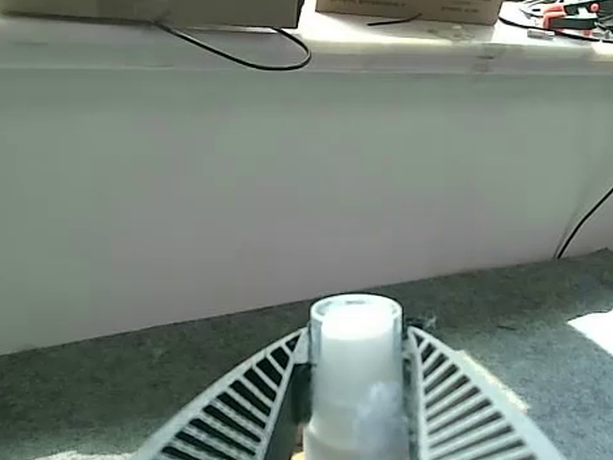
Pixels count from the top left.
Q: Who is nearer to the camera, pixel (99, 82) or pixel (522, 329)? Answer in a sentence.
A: It looks like pixel (99, 82) is nearer.
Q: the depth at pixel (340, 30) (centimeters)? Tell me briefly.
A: 43.5 centimeters.
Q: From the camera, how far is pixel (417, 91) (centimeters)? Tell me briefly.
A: Roughly 51.1 centimeters.
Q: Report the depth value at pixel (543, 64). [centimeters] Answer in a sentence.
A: It's about 50.4 centimeters away.
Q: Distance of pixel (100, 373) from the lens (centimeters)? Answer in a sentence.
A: The camera is 48.0 centimeters from pixel (100, 373).
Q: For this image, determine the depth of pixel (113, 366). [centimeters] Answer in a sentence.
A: It's roughly 48.7 centimeters from the lens.
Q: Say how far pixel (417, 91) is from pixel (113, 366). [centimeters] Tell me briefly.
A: 34.4 centimeters or so.
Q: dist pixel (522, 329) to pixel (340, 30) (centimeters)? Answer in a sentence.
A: My estimate is 34.8 centimeters.
